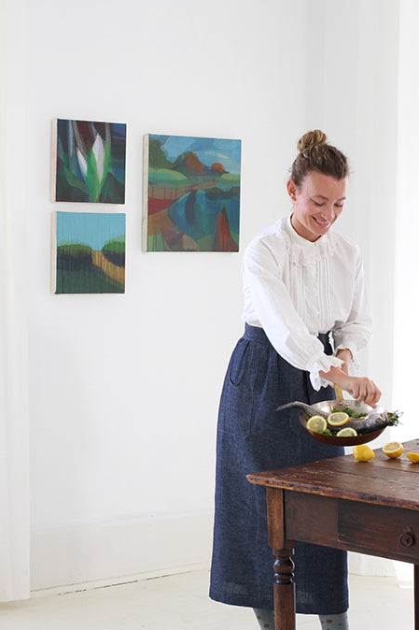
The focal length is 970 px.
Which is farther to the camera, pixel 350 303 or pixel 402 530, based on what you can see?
pixel 350 303

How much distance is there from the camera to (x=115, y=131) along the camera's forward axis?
156 inches

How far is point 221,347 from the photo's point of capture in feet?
14.1

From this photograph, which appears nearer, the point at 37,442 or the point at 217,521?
the point at 217,521

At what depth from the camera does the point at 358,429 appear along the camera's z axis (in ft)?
8.48

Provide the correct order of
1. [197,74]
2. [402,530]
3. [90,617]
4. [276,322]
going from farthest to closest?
[197,74] > [90,617] > [276,322] > [402,530]

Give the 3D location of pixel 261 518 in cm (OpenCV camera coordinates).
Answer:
(15, 59, 282)

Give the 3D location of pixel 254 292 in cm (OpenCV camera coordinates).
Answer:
(13, -6, 273)

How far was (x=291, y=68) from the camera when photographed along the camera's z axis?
14.5 ft

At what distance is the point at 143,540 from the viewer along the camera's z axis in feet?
13.4

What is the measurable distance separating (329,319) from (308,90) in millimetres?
1912

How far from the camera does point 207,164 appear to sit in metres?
4.20

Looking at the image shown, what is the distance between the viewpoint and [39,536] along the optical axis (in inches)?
152

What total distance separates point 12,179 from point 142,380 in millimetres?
1006

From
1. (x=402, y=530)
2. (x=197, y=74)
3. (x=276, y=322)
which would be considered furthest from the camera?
(x=197, y=74)

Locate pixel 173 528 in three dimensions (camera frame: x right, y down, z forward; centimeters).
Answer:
(-16, 92, 416)

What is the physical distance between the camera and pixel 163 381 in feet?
13.7

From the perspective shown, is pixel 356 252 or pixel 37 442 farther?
pixel 37 442

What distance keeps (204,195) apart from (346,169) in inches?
59.5

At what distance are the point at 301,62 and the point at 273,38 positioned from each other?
17 centimetres

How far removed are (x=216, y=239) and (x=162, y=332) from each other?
469 millimetres

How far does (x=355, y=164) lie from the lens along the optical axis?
4136 mm

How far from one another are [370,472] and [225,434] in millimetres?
567
